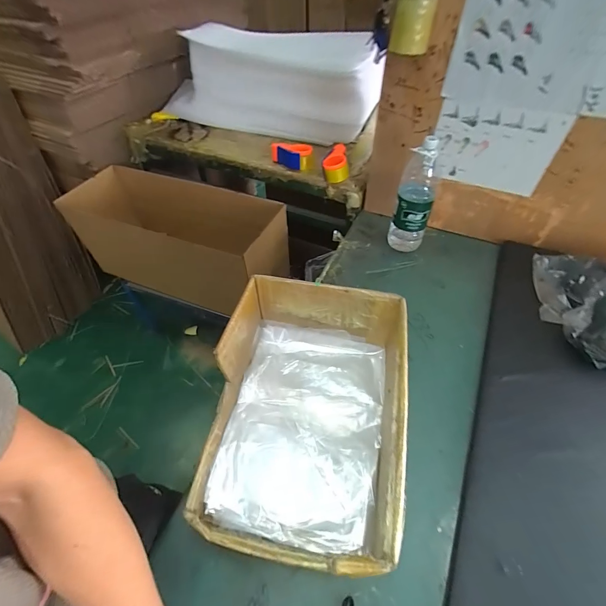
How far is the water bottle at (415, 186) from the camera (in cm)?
90.5
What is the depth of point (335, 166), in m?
1.06
